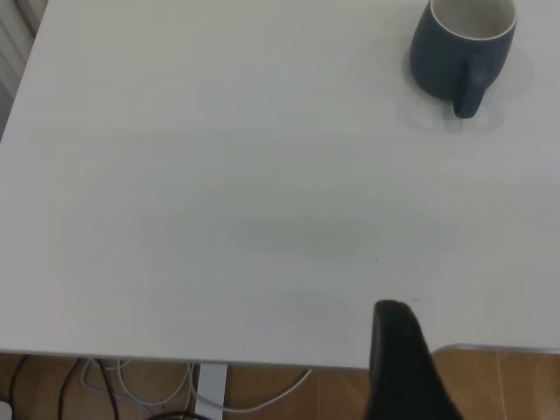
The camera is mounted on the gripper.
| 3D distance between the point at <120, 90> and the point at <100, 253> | 0.191 metres. |
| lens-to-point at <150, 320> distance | 0.475 metres. |
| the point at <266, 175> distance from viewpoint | 0.536 metres. |
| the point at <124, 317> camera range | 0.477 metres. |
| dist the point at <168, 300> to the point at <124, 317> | 0.040 metres. |
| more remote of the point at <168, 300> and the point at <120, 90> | The point at <120, 90>. |
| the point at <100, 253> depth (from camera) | 0.505 metres. |
